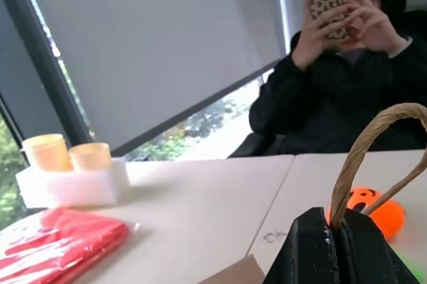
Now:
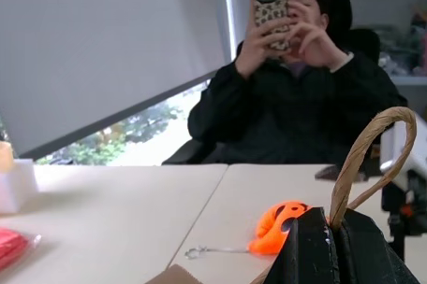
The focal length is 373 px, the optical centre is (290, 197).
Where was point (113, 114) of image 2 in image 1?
[182, 112]
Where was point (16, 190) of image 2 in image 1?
[114, 185]
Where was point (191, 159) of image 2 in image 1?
[255, 151]
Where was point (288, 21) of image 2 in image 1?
[344, 10]
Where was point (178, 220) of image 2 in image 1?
[254, 207]
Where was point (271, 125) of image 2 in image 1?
[330, 115]
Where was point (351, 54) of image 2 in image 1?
[410, 38]
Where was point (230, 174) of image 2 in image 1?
[297, 164]
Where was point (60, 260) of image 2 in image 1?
[157, 244]
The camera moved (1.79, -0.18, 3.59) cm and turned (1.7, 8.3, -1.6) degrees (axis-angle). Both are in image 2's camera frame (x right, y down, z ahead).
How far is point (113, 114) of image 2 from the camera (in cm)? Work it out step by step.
Match in image 1: (182, 112)
Lens distortion: small
With the camera's turn undone = (182, 112) rotated by (-1.7, -8.3, 1.6) degrees = (124, 115)
Disparity in x = 124 − 113 = 11 px
Pixels from centre = 124 − 290 = -166 px
Depth = (focal length × move right − pixels from centre × move ahead) / disparity = (373 × 1.79 − (-166) × 3.59) / 11 = (667.67 − (-595.94)) / 11 = 1263.61 / 11 = 114.9 cm
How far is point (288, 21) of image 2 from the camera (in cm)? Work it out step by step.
Match in image 1: (344, 10)
Lens distortion: small
With the camera's turn undone = (344, 10) rotated by (-1.7, -8.3, 1.6) degrees = (294, 26)
Disparity in x = 294 − 288 = 6 px, too small to triangulate
Depth ≈ 72.7 cm
